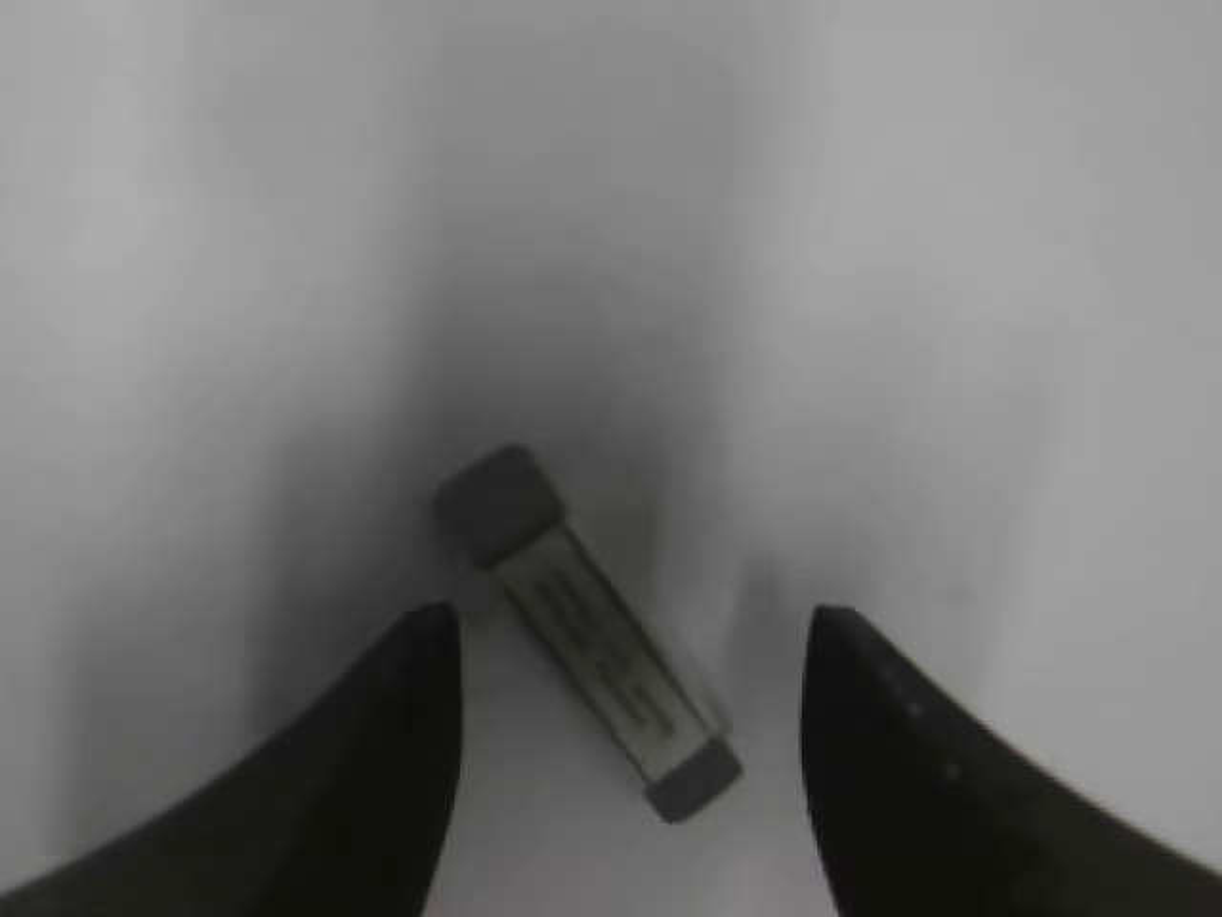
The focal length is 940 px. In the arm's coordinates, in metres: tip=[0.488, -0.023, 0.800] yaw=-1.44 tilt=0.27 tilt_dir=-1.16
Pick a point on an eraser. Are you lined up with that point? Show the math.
Eraser: pixel (583, 650)
Where the gripper would land: (588, 588)
Gap right in the picture ≈ -0.001 m
Gap up in the picture ≈ -0.009 m
Picture right, in the arm's axes = (cos(yaw), sin(yaw)) = (cos(-1.44), sin(-1.44)) = (0.130, -0.991)
Picture up, in the arm's axes = (-sin(yaw), cos(yaw)) = (0.991, 0.130)
Move = gap right · picture right + gap up · picture up = -0.001 · (0.130, -0.991) + (-0.009) · (0.991, 0.130) = (-0.009, 0.000) m
Goal = tip + move = (0.488, -0.023) + (-0.009, 0.000) = (0.479, -0.023) m
Length of the move = √((-0.009)² + 0.000²) = 0.009 m
Lined up (within 0.02 m)? 0.009 < 0.02, so yes
